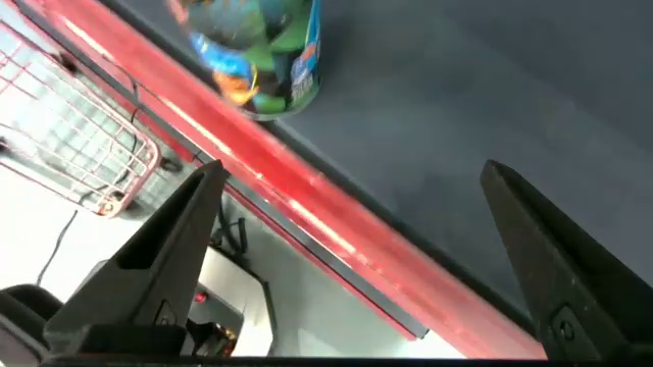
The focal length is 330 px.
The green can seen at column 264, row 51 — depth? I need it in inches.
5.7 inches or so.
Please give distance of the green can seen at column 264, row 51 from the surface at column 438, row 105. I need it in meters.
approx 0.124 meters
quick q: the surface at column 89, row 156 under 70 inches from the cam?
Yep.
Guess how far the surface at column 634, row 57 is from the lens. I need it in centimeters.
That's 23.1 centimeters.
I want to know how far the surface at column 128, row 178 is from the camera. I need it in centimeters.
Looks like 113.5 centimeters.
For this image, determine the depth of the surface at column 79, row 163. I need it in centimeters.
It's about 115.3 centimeters away.
